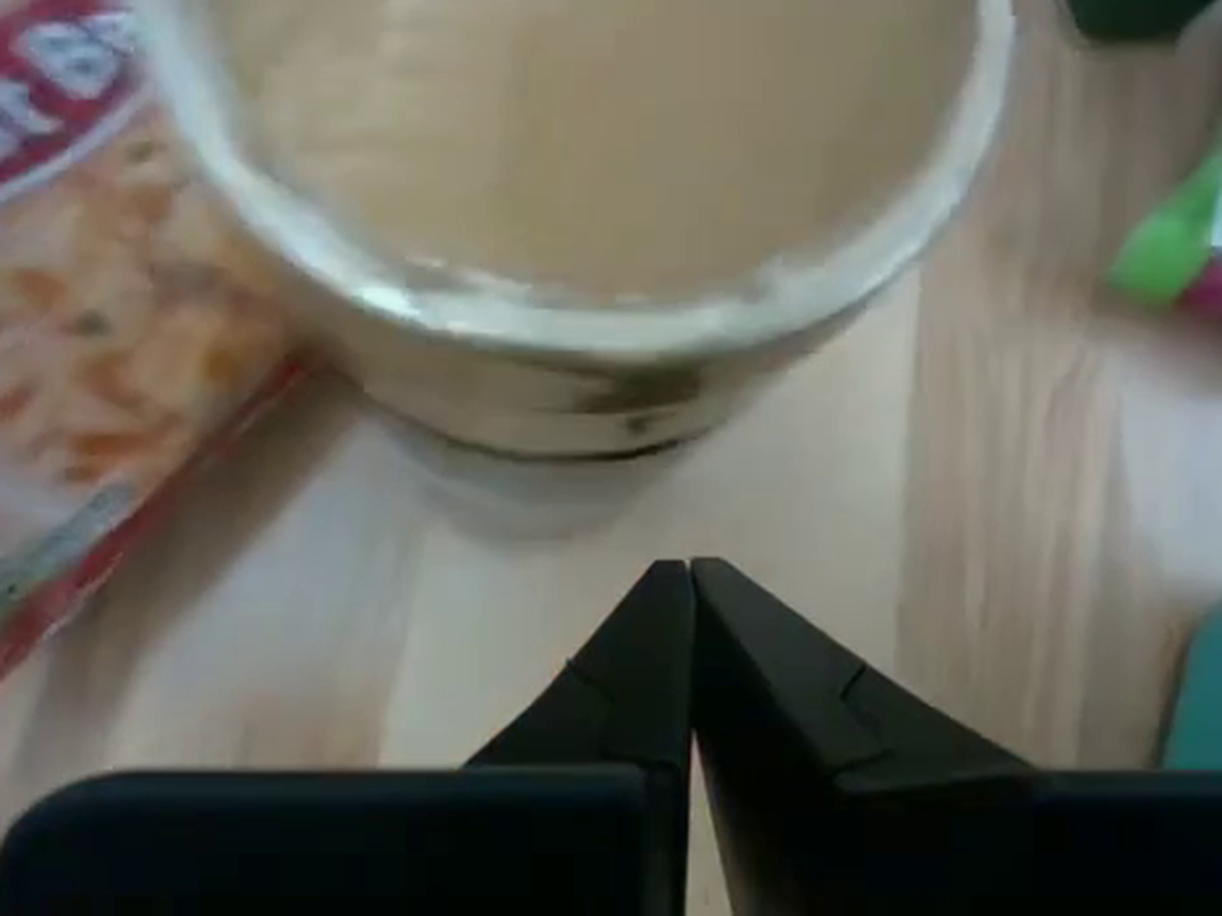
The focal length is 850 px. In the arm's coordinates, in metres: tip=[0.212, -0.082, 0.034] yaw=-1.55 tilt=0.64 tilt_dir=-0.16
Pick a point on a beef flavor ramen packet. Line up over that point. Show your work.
Beef flavor ramen packet: pixel (35, 344)
Spot straight below the gripper: (639, 631)
Gap right in the picture ≈ -0.087 m
Gap up in the picture ≈ 0.032 m
Picture right, in the arm's axes = (cos(yaw), sin(yaw)) = (cos(-1.55), sin(-1.55)) = (0.021, -1.000)
Picture up, in the arm's axes = (-sin(yaw), cos(yaw)) = (1.000, 0.021)
Move = gap right * picture right + gap up * picture up = -0.087 * (0.021, -1.000) + 0.032 * (1.000, 0.021) = (0.030, 0.088) m
New position = tip + move = (0.212, -0.082) + (0.030, 0.088) = (0.242, 0.006) m
Length of the move = sqrt(0.030^2 + 0.088^2) = 0.093 m
Already lined up (within 0.02 m)? 0.093 >= 0.02, so no
